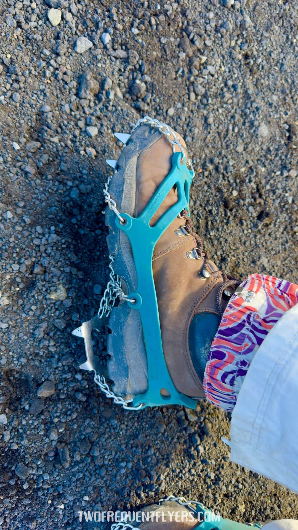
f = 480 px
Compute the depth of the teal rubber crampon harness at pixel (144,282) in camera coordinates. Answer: 0.443m
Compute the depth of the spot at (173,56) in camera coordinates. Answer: 0.540m
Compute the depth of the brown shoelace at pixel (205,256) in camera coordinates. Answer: 0.467m
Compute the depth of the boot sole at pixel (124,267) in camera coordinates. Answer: 0.452m
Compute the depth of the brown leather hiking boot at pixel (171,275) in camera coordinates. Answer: 0.449m
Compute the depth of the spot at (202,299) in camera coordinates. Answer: 0.435m
